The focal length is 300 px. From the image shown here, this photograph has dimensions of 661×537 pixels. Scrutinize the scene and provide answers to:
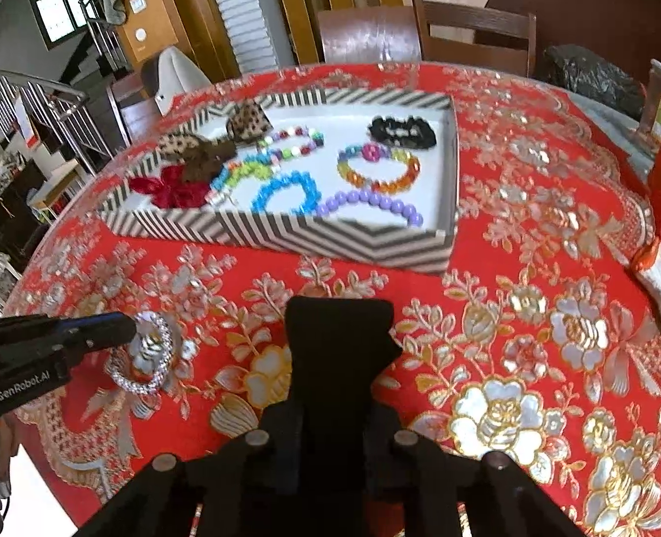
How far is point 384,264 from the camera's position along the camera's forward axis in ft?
0.601

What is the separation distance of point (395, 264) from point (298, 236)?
6.1 cm

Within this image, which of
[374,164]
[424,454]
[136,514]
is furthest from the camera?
[374,164]

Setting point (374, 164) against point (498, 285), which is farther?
point (374, 164)

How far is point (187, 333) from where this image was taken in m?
0.179

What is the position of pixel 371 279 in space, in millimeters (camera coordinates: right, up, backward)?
(25, -6, -182)

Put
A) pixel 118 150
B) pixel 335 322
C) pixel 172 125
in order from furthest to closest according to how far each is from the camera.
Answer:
pixel 118 150, pixel 172 125, pixel 335 322

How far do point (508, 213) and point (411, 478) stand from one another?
0.677 feet

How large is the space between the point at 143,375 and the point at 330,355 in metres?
0.141

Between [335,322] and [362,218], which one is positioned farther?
[362,218]

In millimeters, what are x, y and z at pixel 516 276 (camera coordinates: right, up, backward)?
(118, -2, -166)

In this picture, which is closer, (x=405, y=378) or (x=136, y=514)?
(x=136, y=514)

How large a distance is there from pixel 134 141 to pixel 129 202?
369 mm

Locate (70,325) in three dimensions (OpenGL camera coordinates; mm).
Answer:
(-156, -29, -130)

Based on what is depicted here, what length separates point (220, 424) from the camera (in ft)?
0.452

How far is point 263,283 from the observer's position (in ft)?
0.637

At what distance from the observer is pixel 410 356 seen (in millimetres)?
147

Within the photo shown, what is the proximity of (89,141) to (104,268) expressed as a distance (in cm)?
246.1

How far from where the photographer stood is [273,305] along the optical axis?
0.595 ft

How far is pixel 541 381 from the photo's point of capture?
4.85 inches

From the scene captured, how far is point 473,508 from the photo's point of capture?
0.055m

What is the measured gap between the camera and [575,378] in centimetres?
11.8

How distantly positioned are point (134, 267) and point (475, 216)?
0.288 meters
